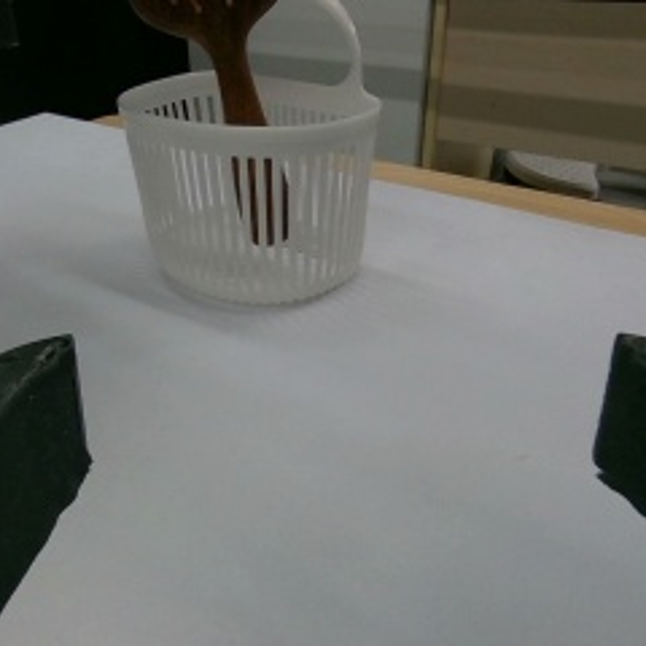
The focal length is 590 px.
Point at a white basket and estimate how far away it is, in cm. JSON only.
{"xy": [192, 152], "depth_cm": 26.7}
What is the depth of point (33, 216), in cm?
41.7
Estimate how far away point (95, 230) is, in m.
0.397
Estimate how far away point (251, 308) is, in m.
0.308
